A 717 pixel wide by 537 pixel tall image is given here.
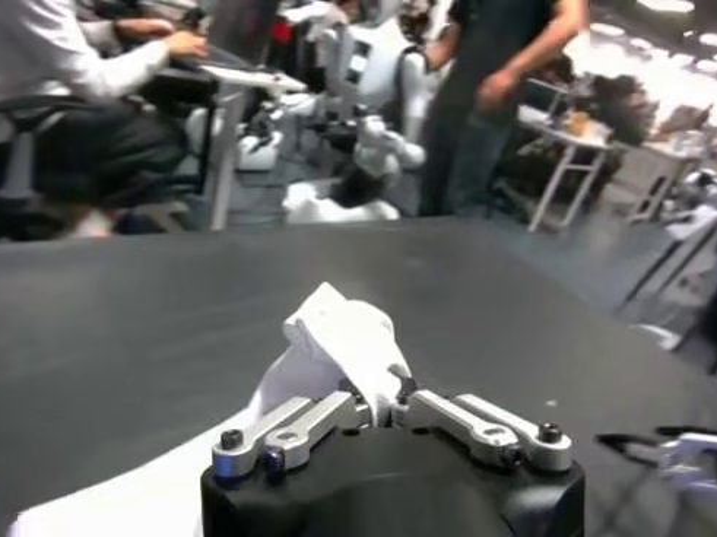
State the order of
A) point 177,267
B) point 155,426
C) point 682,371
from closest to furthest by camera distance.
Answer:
point 155,426 → point 177,267 → point 682,371

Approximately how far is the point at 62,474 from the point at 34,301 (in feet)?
0.615

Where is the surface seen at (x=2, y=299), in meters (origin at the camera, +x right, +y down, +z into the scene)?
(-0.317, 0.028, 0.422)

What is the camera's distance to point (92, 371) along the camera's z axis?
392 mm

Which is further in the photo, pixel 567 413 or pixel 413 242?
pixel 413 242

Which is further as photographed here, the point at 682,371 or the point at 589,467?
the point at 682,371

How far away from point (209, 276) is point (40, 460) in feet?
0.876

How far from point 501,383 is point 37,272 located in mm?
511

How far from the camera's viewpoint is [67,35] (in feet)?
3.698

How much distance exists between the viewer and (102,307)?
0.456 m

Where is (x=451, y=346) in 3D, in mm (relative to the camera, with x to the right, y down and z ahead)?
(116, 97, 597)

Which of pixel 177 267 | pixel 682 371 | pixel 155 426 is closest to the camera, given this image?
pixel 155 426

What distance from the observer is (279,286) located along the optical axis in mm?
582

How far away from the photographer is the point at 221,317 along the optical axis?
0.501 m

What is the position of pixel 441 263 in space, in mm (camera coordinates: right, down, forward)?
(137, -8, 792)

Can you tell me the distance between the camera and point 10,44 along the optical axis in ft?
3.683

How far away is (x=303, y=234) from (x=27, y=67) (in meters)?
0.960

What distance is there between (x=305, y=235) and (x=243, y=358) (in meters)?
0.288

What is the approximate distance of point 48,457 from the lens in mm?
321

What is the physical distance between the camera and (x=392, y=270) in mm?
713

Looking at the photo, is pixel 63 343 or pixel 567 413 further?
pixel 567 413

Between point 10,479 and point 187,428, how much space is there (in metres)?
0.115

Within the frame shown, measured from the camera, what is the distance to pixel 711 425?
63.6cm
